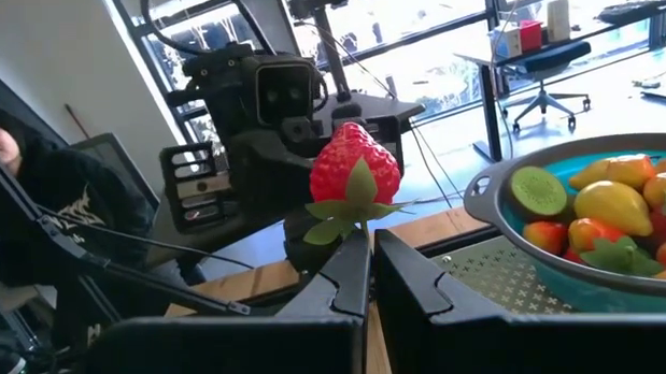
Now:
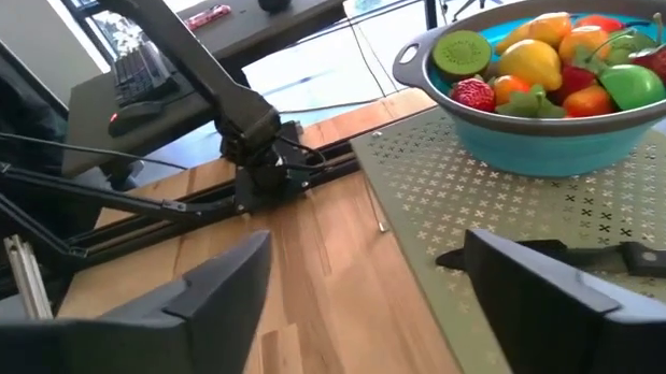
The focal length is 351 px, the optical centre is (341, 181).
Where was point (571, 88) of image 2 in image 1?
[665, 237]
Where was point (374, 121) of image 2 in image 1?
[440, 233]
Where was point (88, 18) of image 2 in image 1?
[186, 122]
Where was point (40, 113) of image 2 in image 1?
[136, 203]
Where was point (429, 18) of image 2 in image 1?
[490, 124]
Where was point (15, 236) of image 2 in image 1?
[97, 325]
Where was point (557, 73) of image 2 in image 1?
[646, 219]
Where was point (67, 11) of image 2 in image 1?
[171, 116]
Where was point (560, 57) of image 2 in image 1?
[646, 202]
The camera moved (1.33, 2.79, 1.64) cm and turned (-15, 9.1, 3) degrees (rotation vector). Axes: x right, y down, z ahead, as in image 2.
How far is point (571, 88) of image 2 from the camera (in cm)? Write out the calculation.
Match in image 1: (665, 237)
Lens distortion: small
With the camera's turn undone = (665, 237) rotated by (15, -9.1, -3) degrees = (574, 130)
Shift in y = 130 - 88 = 42 px
Pixels from centre = 130 - 181 = -51 px
Depth = (focal length × move down - pixels from centre × move ahead) / shift = (351 × 2.79 - (-51) × 1.64) / 42 = (979.29 - (-83.64)) / 42 = 1062.93 / 42 = 25.3 cm
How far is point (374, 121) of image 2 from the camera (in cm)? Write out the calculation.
Match in image 1: (440, 233)
Lens distortion: small
With the camera's turn undone = (440, 233) rotated by (15, -9.1, -3) degrees = (382, 137)
Shift in y = 137 - 121 = 16 px
Pixels from centre = 137 - 181 = -44 px
Depth = (focal length × move down - pixels from centre × move ahead) / shift = (351 × 2.79 - (-44) × 1.64) / 16 = (979.29 - (-72.16)) / 16 = 1051.45 / 16 = 65.7 cm
